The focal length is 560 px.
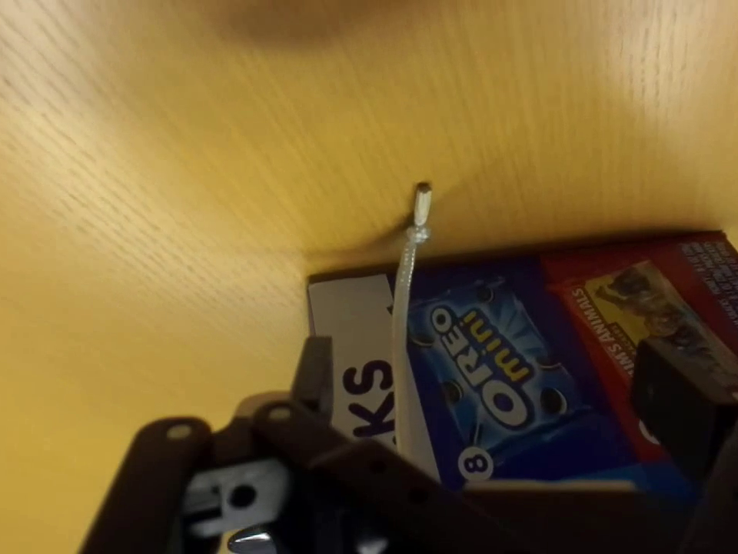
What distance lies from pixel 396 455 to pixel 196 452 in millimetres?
37

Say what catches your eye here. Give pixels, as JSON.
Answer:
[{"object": "rope", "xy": [403, 323]}]

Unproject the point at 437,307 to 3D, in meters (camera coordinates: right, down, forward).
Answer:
(0.035, 0.016, 0.287)

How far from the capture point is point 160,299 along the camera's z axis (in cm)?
28.5

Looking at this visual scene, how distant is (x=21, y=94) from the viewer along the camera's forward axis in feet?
0.60

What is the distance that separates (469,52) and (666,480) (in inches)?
7.32

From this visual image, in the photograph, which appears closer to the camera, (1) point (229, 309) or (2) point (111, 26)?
(2) point (111, 26)

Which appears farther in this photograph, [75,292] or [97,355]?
[97,355]

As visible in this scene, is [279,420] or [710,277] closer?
[279,420]

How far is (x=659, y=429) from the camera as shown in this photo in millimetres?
144

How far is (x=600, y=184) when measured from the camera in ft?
0.88

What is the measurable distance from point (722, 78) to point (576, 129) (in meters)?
0.06

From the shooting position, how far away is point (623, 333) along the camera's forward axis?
273 mm

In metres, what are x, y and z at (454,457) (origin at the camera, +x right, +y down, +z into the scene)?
(0.037, 0.077, 0.240)

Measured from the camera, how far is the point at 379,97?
0.680ft

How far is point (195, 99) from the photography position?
0.20m

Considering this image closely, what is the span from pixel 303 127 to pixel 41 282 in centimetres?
14.5

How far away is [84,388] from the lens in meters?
0.34
